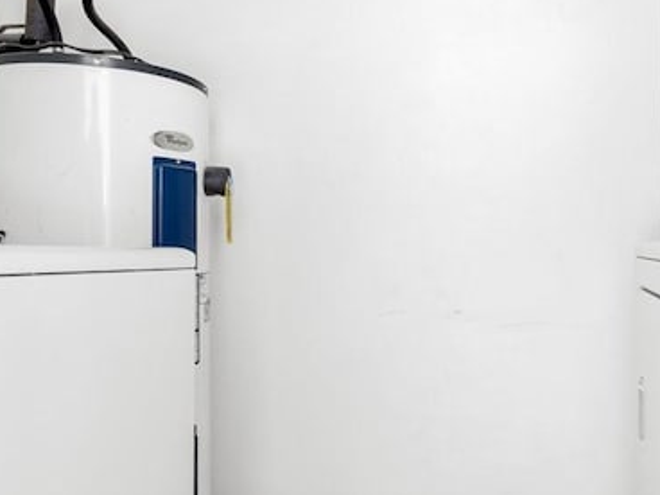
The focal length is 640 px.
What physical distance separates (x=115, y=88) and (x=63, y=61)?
0.31ft

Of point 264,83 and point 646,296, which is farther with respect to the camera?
point 264,83

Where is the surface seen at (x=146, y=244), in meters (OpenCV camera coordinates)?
(-0.33, -0.01, 1.23)

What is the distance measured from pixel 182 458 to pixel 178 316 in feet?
0.78

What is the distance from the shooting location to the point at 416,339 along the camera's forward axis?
57.3 inches

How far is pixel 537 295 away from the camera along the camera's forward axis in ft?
4.49

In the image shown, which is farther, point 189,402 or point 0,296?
point 189,402

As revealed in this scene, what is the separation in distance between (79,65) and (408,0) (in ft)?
2.36

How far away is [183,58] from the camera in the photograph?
1619mm

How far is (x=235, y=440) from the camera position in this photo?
158 centimetres

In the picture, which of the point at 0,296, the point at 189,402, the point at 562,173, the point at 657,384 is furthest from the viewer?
the point at 562,173

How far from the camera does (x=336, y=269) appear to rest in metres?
1.51

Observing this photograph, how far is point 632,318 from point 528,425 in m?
0.33

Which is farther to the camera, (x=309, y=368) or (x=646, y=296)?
(x=309, y=368)

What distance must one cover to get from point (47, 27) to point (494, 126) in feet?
3.04

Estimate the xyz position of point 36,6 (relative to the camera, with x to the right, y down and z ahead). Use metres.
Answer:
(-0.57, -0.47, 1.33)

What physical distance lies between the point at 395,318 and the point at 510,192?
1.27ft

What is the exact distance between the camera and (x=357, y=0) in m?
1.49

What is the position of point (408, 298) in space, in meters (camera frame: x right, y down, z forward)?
(0.18, 0.12, 1.46)

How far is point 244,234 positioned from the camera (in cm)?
157

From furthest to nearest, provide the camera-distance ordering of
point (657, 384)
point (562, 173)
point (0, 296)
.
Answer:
point (562, 173), point (657, 384), point (0, 296)

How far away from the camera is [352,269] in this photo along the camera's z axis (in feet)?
4.92

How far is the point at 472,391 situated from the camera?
1411mm
